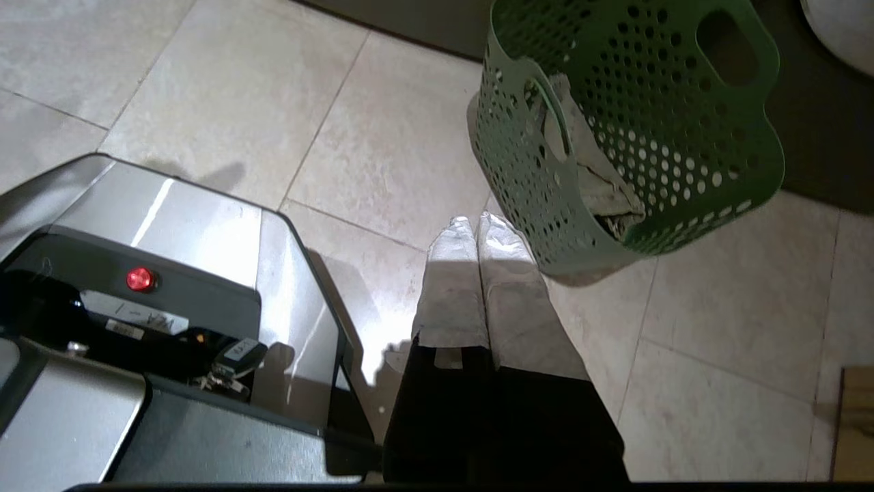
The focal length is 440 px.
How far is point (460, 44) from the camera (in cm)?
83.6
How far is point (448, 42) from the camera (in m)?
0.84
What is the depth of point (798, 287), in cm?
81.9
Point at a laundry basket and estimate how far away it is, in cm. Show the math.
Pixel: (681, 127)
Opposite edges: (472, 137), (776, 137)
Size in the image = 776 - 472 = 304 px
Physical size ≈ 42.3 cm
Depth = focal length * physical size / size in the image = 440 * 42.3 / 304 = 61.2 cm
